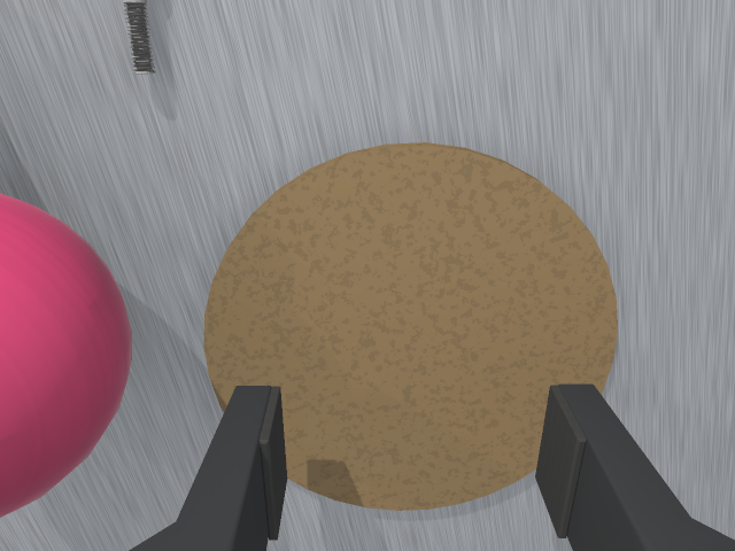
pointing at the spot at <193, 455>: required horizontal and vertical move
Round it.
Roughly 5cm to the left and 2cm down.
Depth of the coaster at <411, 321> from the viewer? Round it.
12cm.
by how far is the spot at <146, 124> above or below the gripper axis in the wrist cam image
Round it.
Around 6cm up, I think.
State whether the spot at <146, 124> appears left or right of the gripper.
Pretty sure it's left.
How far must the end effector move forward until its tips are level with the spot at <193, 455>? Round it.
Roughly 2cm ahead of the tips.
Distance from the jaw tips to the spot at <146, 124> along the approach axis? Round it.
It's 2cm.
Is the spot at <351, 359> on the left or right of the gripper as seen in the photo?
Left, that's it.
